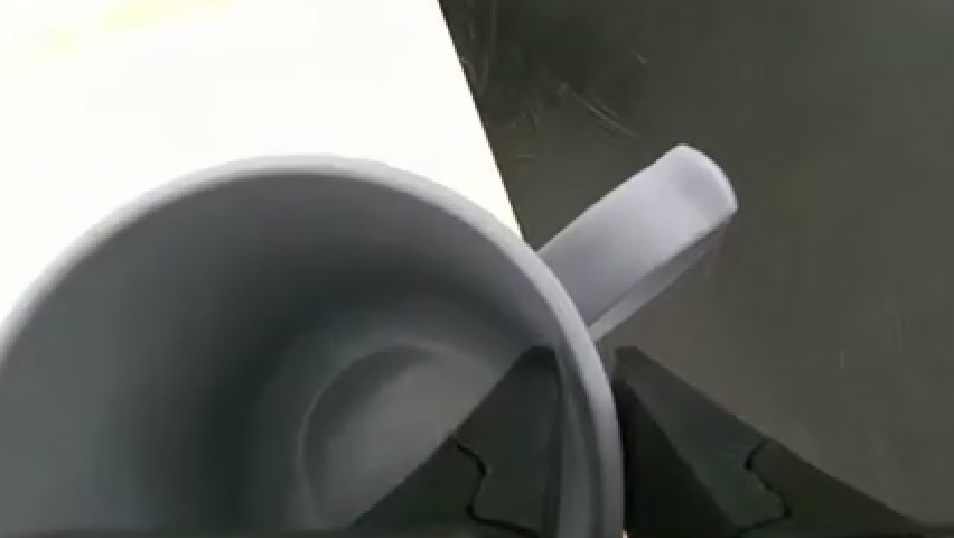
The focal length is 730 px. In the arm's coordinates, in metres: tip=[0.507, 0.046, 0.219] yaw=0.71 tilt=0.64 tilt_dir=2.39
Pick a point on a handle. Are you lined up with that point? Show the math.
Handle: pixel (643, 232)
Spot straight below the gripper: (586, 440)
Gap right in the image ≈ 0.009 m
Gap up in the image ≈ 0.023 m
Image right, in the arm's axes = (cos(yaw), sin(yaw)) = (cos(0.71), sin(0.71)) = (0.758, 0.652)
Image up, in the arm's axes = (-sin(yaw), cos(yaw)) = (-0.652, 0.758)
Move = gap right × image right + gap up × image up = 0.009 × (0.758, 0.652) + 0.023 × (-0.652, 0.758) = (-0.008, 0.023) m
Target = tip + move = (0.507, 0.046) + (-0.008, 0.023) = (0.499, 0.069) m
Distance to move = √((-0.008)² + 0.023²) = 0.024 m
Lined up (within 0.02 m)? 0.024 ≥ 0.02, so no
